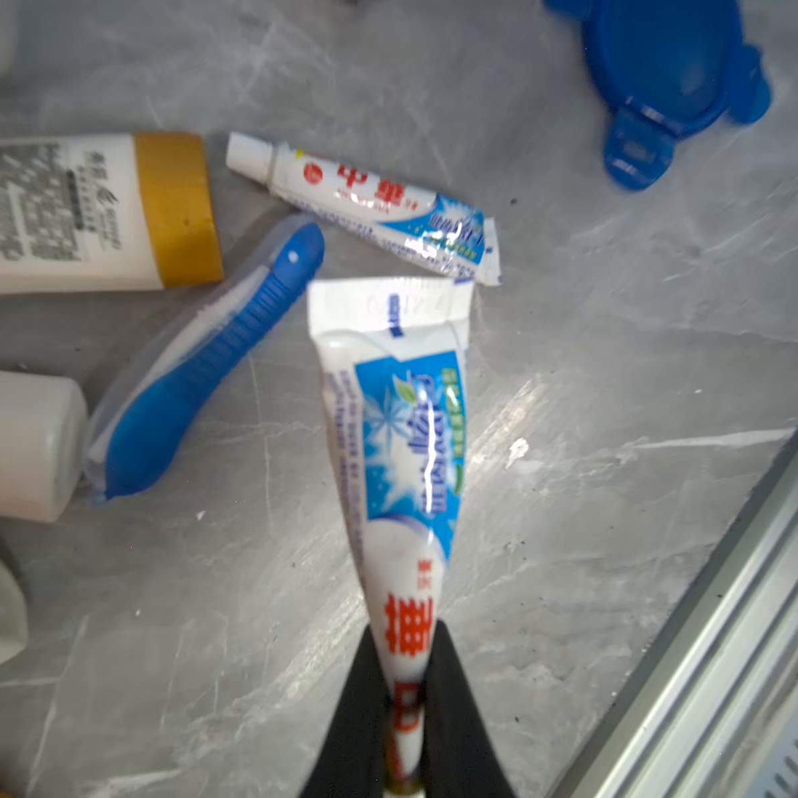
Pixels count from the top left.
What length does the toothpaste tube at (410,220) have?
I'd put the toothpaste tube at (410,220) at 10.3 cm.
The toothpaste tube at (410,220) is how far from the camera?
The depth is 16.1 cm.
